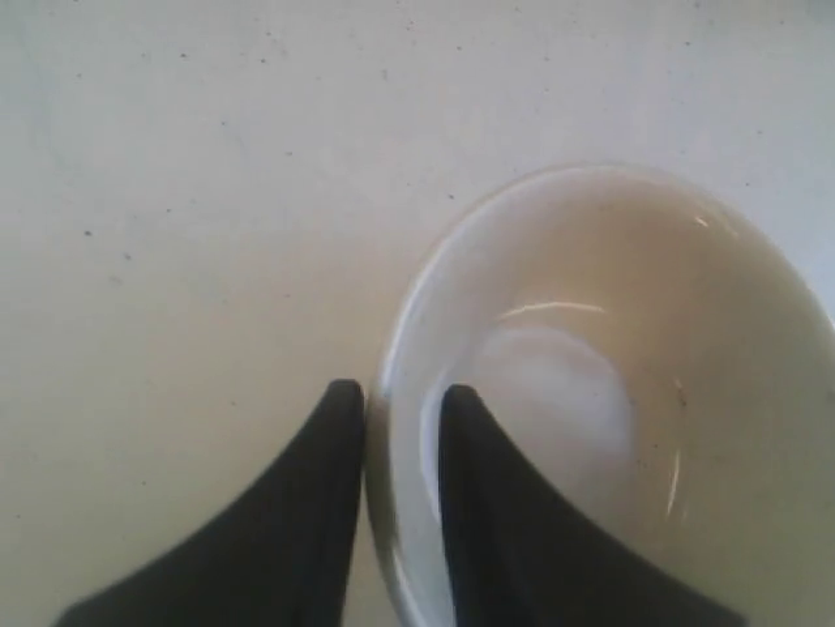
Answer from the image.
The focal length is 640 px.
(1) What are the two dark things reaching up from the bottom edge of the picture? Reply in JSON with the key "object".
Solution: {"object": "gripper fingers"}
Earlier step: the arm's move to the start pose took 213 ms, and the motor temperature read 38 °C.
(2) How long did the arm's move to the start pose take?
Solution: 213 ms
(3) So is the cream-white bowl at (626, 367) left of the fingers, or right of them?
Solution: right
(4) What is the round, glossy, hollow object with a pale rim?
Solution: A white bowl
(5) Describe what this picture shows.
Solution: Two dark gripper fingers are positioned on either side of the rim of a glossy white bowl, which rests on a pale surface with small dark specks.
